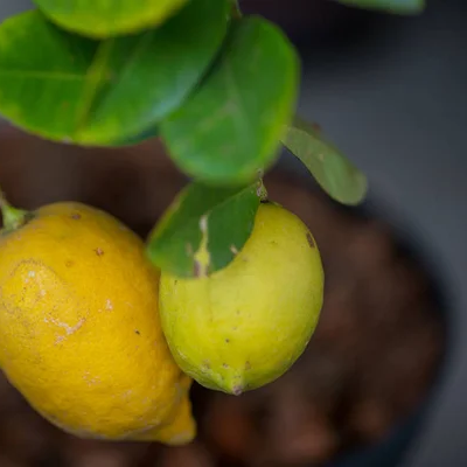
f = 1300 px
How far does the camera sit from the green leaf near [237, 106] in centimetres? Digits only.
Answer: 36.7
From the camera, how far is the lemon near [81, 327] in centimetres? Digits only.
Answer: 43.8
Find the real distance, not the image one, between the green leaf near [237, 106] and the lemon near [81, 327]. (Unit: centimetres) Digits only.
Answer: 10.9
